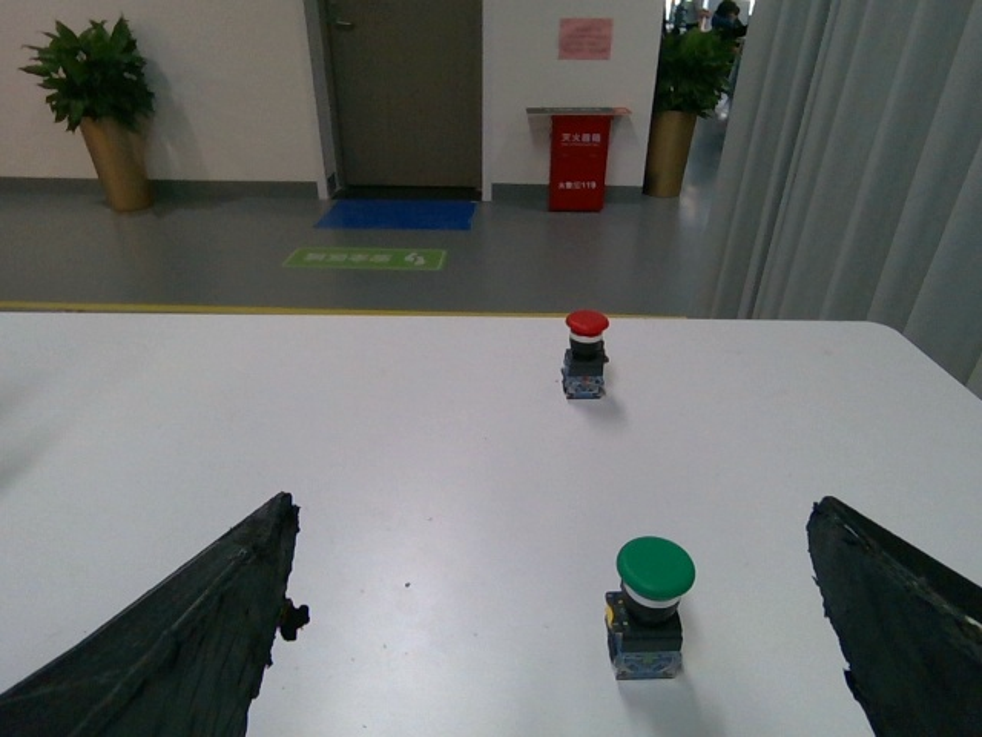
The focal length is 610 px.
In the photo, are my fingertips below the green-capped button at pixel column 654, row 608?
No.

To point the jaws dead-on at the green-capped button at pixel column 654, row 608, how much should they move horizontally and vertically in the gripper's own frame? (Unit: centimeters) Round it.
The gripper should go 7 cm to the right and 17 cm down.

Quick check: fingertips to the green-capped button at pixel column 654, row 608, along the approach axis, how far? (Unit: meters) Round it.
About 0.12 m, forward only.

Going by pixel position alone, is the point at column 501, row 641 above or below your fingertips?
In the shot, the point at column 501, row 641 is below the fingertips.

